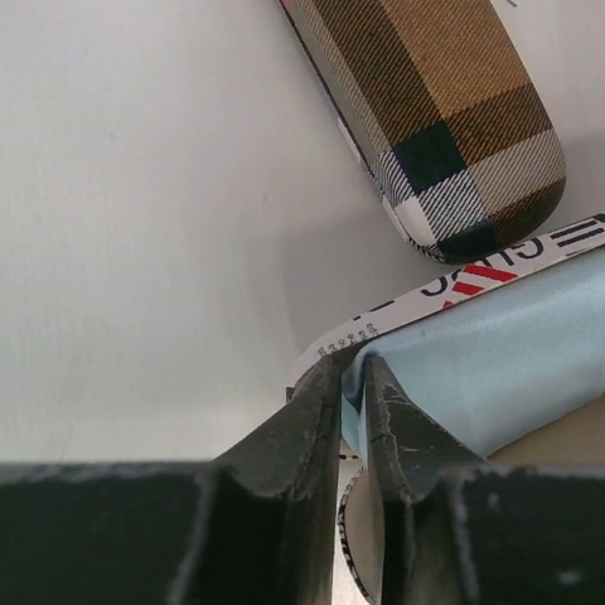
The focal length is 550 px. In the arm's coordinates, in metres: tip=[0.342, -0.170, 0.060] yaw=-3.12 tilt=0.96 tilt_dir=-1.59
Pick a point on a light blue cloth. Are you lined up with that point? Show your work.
Light blue cloth: pixel (513, 358)
Going straight down, the gripper lands at: (346, 365)
Gap right in the picture ≈ 0.050 m
Gap up in the picture ≈ 0.002 m
Picture right, in the arm's axes = (cos(yaw), sin(yaw)) = (cos(-3.12), sin(-3.12)) = (-1.000, -0.022)
Picture up, in the arm's axes = (-sin(yaw), cos(yaw)) = (0.022, -1.000)
Move = gap right * picture right + gap up * picture up = 0.050 * (-1.000, -0.022) + 0.002 * (0.022, -1.000) = (-0.050, -0.003) m
Goal = tip + move = (0.342, -0.170) + (-0.050, -0.003) = (0.292, -0.173) m
Length of the move = sqrt((-0.050)^2 + (-0.003)^2) = 0.050 m
Lined up (within 0.02 m)? 0.050 >= 0.02, so no
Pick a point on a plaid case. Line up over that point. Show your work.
Plaid case: pixel (446, 126)
Going straight down, the gripper lands at: (346, 365)
Gap right in the picture ≈ 0.031 m
Gap up in the picture ≈ 0.073 m
Picture right, in the arm's axes = (cos(yaw), sin(yaw)) = (cos(-3.12), sin(-3.12)) = (-1.000, -0.022)
Picture up, in the arm's axes = (-sin(yaw), cos(yaw)) = (0.022, -1.000)
Move = gap right * picture right + gap up * picture up = 0.031 * (-1.000, -0.022) + 0.073 * (0.022, -1.000) = (-0.029, -0.074) m
Goal = tip + move = (0.342, -0.170) + (-0.029, -0.074) = (0.313, -0.244) m
Length of the move = sqrt((-0.029)^2 + (-0.074)^2) = 0.079 m
Lined up to begin with (within 0.02 m)? 0.079 >= 0.02, so no
